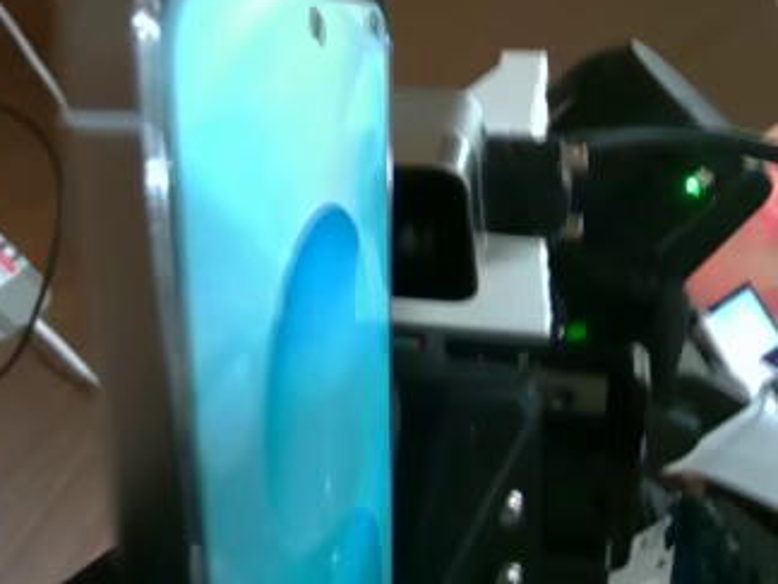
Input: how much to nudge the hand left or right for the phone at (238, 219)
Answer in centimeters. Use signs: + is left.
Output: 1.8
